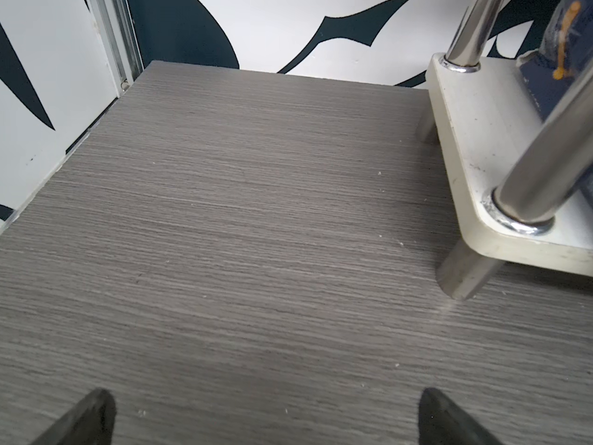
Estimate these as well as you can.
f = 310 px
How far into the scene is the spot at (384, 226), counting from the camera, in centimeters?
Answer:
24.6
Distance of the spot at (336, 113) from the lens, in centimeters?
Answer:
34.9
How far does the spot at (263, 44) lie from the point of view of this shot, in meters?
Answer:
0.410
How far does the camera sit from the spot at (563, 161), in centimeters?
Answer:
14.0
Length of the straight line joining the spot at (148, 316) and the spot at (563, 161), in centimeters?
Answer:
21.2
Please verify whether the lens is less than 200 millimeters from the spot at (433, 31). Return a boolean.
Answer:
False
